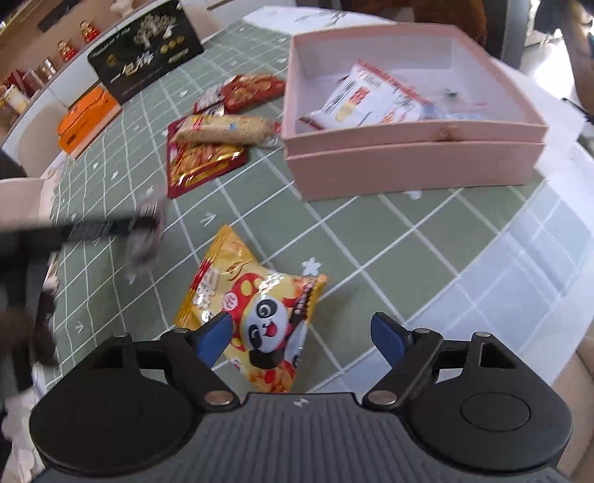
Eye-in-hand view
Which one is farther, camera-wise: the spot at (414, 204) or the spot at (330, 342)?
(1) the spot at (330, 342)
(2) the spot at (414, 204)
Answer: 2
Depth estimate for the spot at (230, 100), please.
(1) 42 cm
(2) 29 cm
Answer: 2
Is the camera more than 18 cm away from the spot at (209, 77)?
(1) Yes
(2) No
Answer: 1
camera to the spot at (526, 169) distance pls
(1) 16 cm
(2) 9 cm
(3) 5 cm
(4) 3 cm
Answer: 1
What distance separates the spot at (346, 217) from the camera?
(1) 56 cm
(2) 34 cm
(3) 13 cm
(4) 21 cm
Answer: 4
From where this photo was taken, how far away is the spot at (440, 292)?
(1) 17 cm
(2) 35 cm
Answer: 1
